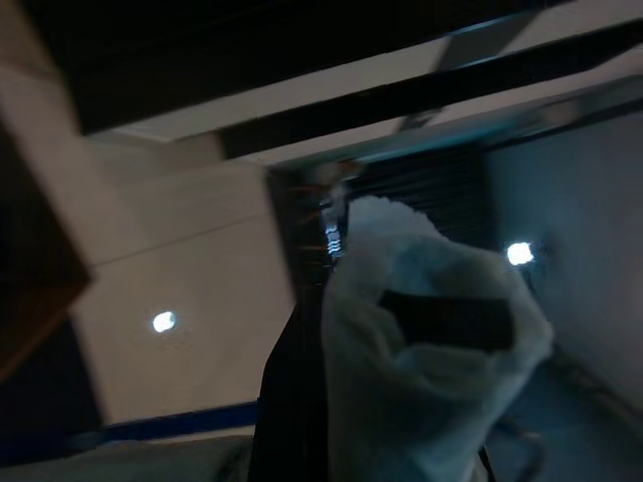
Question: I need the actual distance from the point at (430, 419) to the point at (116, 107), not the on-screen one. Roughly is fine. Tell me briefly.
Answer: 1074 mm or so.

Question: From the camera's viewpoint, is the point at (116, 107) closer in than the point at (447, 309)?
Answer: No.

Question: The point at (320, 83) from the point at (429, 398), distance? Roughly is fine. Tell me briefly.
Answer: About 1037 mm.

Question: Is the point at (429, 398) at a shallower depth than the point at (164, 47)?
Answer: Yes.

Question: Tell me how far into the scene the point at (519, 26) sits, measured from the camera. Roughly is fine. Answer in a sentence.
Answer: I'd estimate 995 mm.

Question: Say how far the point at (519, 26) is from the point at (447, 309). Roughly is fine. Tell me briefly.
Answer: About 1140 mm, straight-line.

